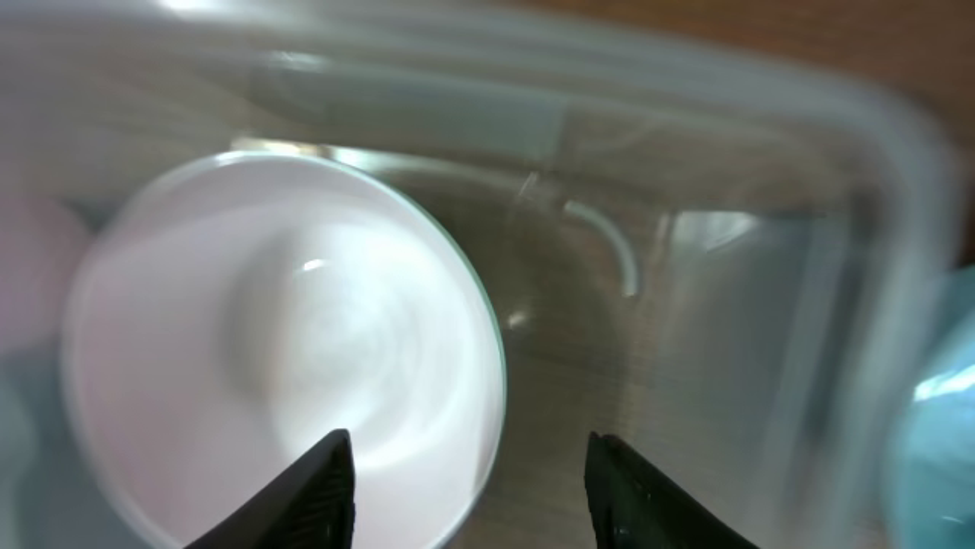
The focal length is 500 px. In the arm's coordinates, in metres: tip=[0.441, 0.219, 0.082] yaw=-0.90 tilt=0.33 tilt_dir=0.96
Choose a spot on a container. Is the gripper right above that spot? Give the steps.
Container: pixel (689, 192)
Going straight down, the gripper lands at: (507, 338)
Gap right in the image: about 0.064 m
Gap up in the image: about 0.054 m
Image right, in the arm's axes = (cos(yaw), sin(yaw)) = (cos(-0.90), sin(-0.90)) = (0.622, -0.783)
Image up, in the arm's axes = (-sin(yaw), cos(yaw)) = (0.783, 0.622)
Move = gap right * image right + gap up * image up = 0.064 * (0.622, -0.783) + 0.054 * (0.783, 0.622) = (0.082, -0.017) m
New position = tip + move = (0.441, 0.219) + (0.082, -0.017) = (0.523, 0.202) m
Distance to move = sqrt(0.082^2 + (-0.017)^2) = 0.084 m
Lined up (within 0.02 m)? 0.084 >= 0.02, so no
